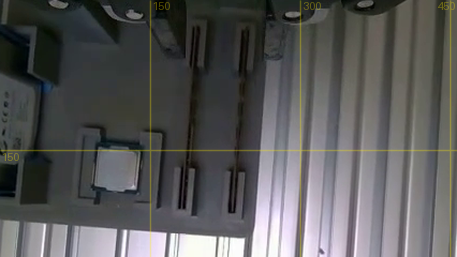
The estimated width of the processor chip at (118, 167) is 34 mm.
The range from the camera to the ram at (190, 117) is 322 mm.
